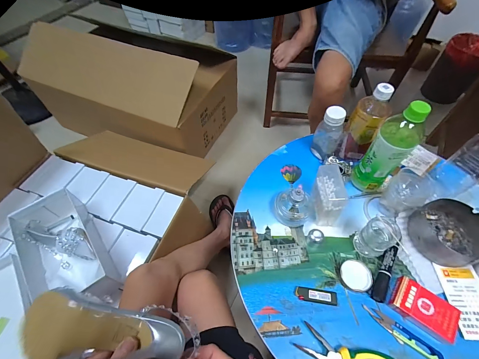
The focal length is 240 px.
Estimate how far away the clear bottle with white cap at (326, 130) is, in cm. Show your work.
Edge pixels: (342, 107), (317, 157)
Physical size ≈ 12.7 cm
Apparent size = √((342 - 317)² + (157 - 107)²) = 56 px
Distance = focal length × physical size / apparent size = 240 × 12.7 / 56 = 54.4 cm
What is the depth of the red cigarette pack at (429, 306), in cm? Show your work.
Edge pixels: (394, 288), (457, 330)
Physical size ≈ 12.4 cm
Apparent size = √((457 - 394)² + (330 - 288)²) = 76 px
Distance = focal length × physical size / apparent size = 240 × 12.4 / 76 = 39.2 cm
